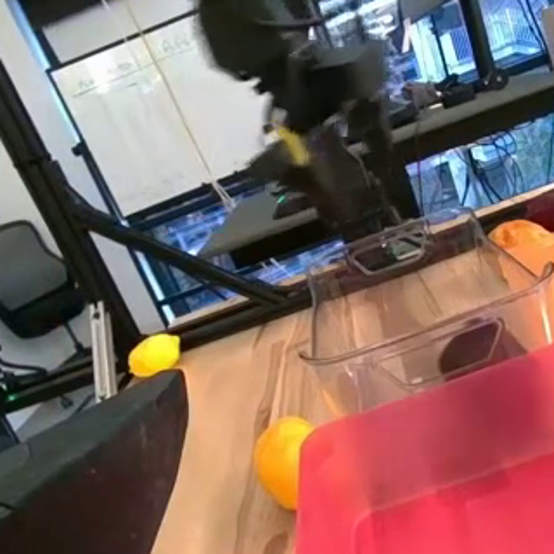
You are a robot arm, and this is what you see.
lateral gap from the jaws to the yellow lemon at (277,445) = left by 2.3 inches
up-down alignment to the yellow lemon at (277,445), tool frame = down by 6.7 inches
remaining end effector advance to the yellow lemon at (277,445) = 8.8 inches
